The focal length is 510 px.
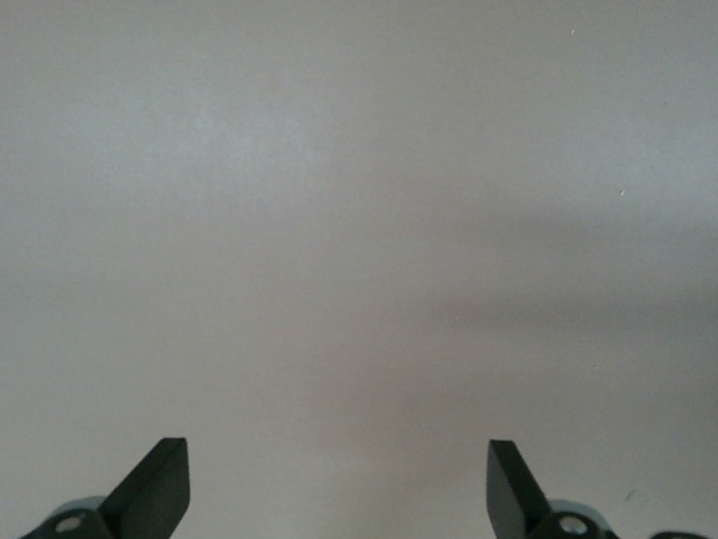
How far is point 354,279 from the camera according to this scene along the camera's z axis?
589 millimetres

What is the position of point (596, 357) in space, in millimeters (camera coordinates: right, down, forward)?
(282, 104, 591)

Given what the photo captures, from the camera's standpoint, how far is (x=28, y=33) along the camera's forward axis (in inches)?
22.11

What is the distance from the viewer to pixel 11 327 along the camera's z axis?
2.049 ft

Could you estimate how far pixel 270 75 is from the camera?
0.556 meters

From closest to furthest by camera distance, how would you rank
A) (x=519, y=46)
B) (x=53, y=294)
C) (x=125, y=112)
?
(x=519, y=46), (x=125, y=112), (x=53, y=294)

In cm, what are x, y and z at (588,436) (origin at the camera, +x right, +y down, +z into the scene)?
(28.2, 20.4, 60.9)

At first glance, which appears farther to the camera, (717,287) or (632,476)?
(632,476)

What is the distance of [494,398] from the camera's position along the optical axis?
0.606m

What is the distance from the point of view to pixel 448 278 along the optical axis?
22.96 inches

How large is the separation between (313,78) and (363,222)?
16.5 centimetres

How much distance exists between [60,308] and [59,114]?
0.226 m

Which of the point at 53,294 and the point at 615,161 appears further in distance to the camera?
the point at 53,294

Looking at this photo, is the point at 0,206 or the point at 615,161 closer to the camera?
the point at 615,161

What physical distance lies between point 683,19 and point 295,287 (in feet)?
1.658

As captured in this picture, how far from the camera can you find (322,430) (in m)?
0.625

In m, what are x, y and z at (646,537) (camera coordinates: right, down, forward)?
(0.368, 0.342, 0.630)

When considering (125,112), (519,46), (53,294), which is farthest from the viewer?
(53,294)

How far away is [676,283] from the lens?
0.571 metres

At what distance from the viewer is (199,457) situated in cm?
64.1

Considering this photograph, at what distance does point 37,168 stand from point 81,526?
60.0cm

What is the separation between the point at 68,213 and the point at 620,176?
0.629 meters

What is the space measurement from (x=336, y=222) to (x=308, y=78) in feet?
0.520
